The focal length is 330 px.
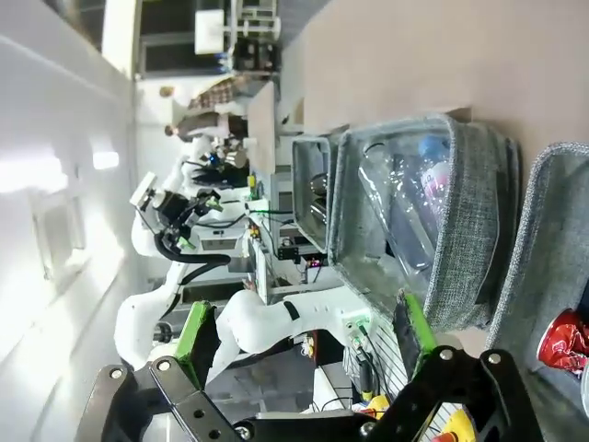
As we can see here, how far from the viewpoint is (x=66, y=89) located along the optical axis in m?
2.765

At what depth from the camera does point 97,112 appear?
3.516 metres

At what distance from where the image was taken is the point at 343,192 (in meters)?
0.548

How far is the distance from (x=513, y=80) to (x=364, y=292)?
319 mm

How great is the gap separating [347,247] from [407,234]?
109mm

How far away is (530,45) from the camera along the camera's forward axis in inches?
9.27

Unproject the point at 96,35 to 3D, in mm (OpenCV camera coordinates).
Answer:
(-2758, -2660, 3535)

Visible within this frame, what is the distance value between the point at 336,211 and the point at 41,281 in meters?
2.832

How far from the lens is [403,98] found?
478mm

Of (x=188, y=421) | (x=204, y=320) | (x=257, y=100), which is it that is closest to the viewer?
(x=188, y=421)

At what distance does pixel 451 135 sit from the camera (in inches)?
10.24

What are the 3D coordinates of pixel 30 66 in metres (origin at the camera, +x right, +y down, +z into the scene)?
(-2.356, -1.432, 2.070)

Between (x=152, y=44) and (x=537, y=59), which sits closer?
(x=537, y=59)

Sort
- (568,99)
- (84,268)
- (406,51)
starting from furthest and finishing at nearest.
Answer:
(84,268) > (406,51) > (568,99)

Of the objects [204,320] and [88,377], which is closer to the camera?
[204,320]

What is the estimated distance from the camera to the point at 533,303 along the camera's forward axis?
0.243 metres

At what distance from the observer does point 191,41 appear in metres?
4.519

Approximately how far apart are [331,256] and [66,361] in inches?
118.04

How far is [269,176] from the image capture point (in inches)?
89.96

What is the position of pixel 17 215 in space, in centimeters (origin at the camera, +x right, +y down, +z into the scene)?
(-218.7, -9.1, 199.7)

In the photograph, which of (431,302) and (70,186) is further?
(70,186)

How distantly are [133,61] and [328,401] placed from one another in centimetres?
532.3

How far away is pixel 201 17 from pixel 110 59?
149.0 cm
